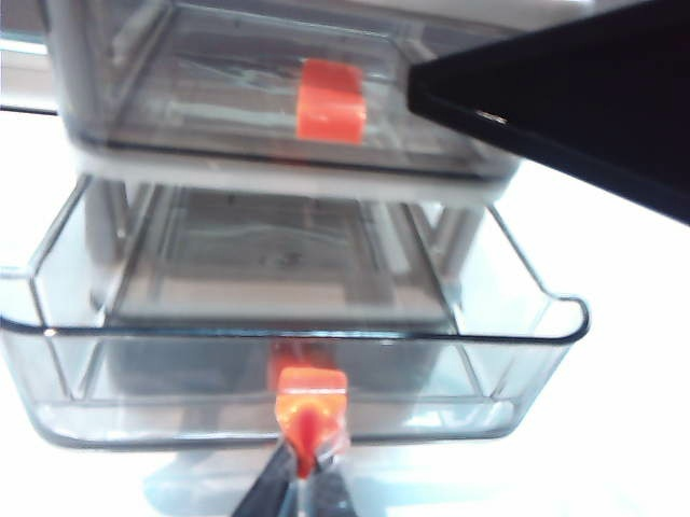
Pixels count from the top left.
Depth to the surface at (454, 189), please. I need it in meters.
0.165 meters.
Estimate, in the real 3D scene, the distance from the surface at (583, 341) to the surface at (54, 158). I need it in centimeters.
35.3 centimeters.
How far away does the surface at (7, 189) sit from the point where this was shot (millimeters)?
293 millimeters.
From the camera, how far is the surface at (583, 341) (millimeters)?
275 millimeters.
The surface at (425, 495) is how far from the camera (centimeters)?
18.4 centimeters.
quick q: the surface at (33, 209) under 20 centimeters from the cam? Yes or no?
No.
